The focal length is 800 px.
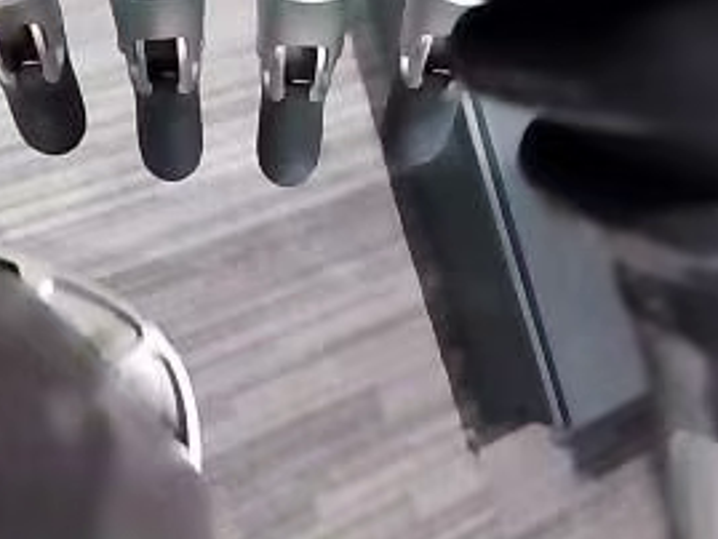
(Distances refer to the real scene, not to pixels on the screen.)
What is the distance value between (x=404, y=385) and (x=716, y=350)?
2.265ft

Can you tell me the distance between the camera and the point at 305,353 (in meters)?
0.71

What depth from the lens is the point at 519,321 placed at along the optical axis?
714mm

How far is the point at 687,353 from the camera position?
7.8 cm

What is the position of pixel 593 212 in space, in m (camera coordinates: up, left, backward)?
(0.005, -0.021, -0.076)

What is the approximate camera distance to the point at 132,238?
652 millimetres

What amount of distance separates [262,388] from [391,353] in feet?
0.43

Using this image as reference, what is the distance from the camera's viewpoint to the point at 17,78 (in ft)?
0.44

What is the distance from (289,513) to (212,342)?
0.17m

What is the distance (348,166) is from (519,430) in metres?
0.31

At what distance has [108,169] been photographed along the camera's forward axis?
650mm

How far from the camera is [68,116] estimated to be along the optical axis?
147 mm

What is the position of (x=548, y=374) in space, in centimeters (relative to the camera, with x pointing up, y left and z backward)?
(-9.2, -15.9, -70.7)

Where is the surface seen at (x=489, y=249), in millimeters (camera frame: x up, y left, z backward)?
(14, -109, -715)

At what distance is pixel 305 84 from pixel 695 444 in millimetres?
95

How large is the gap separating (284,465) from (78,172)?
300 millimetres

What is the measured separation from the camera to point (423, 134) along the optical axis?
0.16m

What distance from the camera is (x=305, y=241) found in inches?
28.62
